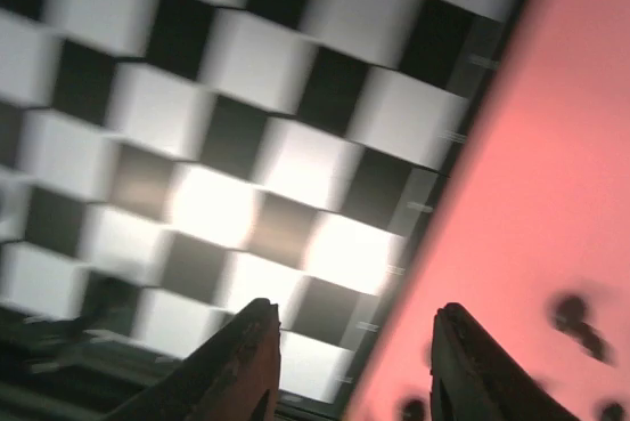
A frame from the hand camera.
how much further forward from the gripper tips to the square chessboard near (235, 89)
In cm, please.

Along where the gripper points, the separation between its tips and the square chessboard near (235, 89) is 10.2 cm.

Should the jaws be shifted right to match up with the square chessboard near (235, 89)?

nope

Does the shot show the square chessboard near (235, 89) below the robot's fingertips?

Nope.

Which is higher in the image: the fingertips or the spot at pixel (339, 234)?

In the image, the spot at pixel (339, 234) appears higher than the fingertips.

